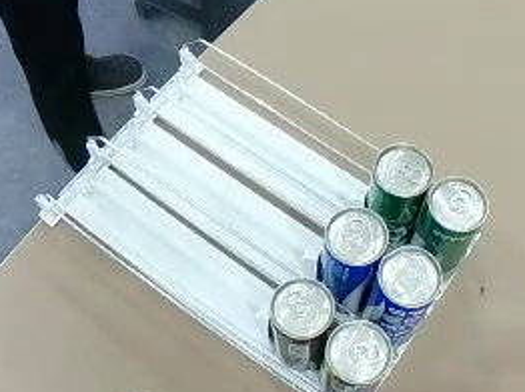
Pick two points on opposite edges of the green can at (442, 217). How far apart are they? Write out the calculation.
Physical size ≈ 5.0 cm
Edge pixels: (423, 206), (474, 237)
Size in the image = sqrt((474 - 423)^2 + (237 - 206)^2) = 60 px
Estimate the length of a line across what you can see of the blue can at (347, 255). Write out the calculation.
Physical size ≈ 4.3 cm
Edge pixels: (325, 246), (375, 267)
Size in the image = sqrt((375 - 325)^2 + (267 - 246)^2) = 54 px
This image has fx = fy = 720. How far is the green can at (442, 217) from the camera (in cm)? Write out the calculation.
Distance from the camera = focal length * physical size / size in the image = 720 * 5.0 / 60 = 60.0 cm
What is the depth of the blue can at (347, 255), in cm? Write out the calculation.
Distance from the camera = focal length * physical size / size in the image = 720 * 4.3 / 54 = 57.3 cm
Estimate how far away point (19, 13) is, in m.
1.18
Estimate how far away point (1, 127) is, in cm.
175.1
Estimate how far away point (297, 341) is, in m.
0.56
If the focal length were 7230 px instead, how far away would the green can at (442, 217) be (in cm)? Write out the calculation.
Distance from the camera = focal length * physical size / size in the image = 7230 * 5.0 / 60 = 602.5 cm
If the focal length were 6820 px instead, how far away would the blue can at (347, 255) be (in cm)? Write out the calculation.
Distance from the camera = focal length * physical size / size in the image = 6820 * 4.3 / 54 = 543.1 cm
